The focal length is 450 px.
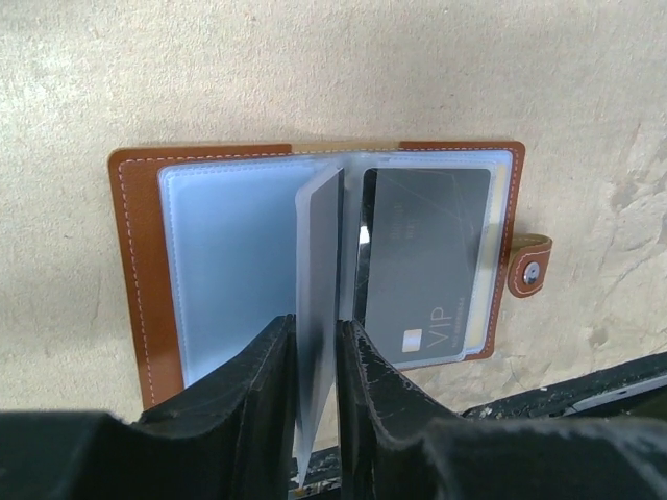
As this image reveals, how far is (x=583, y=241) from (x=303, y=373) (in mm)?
169

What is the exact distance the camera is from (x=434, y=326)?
0.647 ft

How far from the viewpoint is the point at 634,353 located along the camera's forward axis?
0.259 meters

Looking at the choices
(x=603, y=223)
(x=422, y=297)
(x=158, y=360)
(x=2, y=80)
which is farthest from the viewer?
(x=603, y=223)

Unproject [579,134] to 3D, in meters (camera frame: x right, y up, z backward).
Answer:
(0.110, 0.051, -0.197)

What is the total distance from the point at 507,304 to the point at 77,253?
0.186 meters

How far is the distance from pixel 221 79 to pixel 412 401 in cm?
12.1

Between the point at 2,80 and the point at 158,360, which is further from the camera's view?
the point at 158,360

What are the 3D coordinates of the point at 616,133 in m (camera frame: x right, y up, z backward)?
(0.131, 0.054, -0.203)

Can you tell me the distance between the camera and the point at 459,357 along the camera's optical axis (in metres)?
0.211

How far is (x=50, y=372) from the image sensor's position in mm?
165

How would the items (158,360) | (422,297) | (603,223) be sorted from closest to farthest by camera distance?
1. (158,360)
2. (422,297)
3. (603,223)

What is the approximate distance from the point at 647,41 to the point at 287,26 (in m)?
0.159

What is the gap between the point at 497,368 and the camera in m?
0.229

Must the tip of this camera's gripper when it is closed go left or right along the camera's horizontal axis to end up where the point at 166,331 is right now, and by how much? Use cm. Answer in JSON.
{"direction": "left", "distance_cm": 5.3}

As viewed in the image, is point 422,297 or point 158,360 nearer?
point 158,360

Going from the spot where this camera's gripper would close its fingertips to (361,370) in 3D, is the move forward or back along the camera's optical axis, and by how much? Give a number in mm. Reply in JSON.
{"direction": "back", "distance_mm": 53}

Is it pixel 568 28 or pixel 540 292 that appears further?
pixel 540 292

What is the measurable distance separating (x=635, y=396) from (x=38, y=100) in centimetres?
34.1

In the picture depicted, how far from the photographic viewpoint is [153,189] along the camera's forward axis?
138 millimetres

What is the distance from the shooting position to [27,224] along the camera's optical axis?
0.147m

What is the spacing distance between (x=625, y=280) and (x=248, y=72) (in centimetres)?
21.8

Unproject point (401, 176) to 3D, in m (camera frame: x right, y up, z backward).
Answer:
(0.026, 0.028, -0.169)

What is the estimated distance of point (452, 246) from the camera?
18.6cm

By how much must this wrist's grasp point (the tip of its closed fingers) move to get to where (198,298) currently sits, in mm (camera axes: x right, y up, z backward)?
(-41, 9, -6)

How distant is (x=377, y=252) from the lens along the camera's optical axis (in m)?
0.176

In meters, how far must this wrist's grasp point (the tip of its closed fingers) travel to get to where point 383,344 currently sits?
0.053
